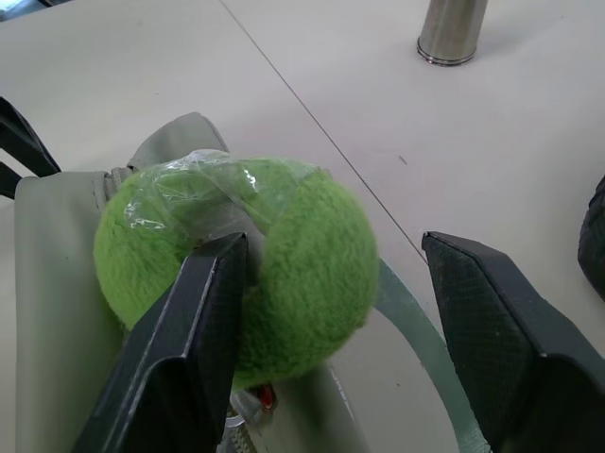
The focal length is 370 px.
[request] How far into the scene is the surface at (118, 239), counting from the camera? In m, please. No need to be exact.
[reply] Roughly 0.10 m.
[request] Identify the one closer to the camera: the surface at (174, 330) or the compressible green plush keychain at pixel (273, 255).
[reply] The surface at (174, 330).
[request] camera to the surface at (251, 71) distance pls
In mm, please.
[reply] Roughly 387 mm.
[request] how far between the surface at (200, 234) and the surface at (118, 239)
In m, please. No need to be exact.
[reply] Roughly 0.02 m.
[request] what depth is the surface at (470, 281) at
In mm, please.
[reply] Roughly 77 mm.
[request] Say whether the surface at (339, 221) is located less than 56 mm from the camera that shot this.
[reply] No.
